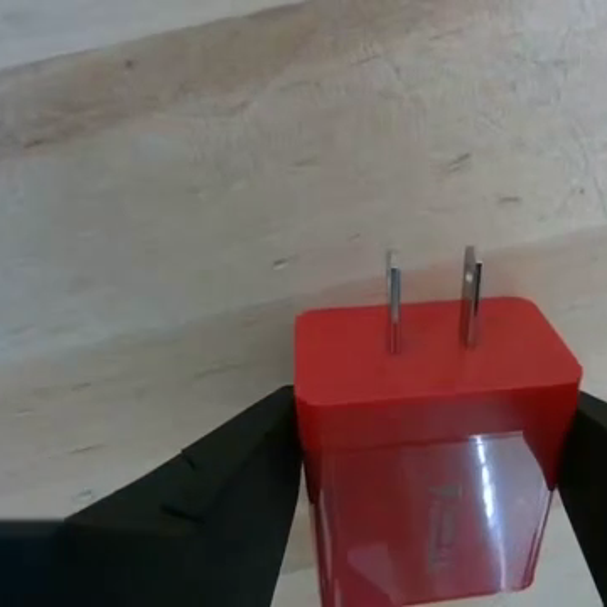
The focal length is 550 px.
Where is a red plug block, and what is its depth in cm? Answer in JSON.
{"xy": [439, 380], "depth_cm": 8.3}
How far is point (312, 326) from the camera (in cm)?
9.6
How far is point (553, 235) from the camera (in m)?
0.098
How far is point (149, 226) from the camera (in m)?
0.088
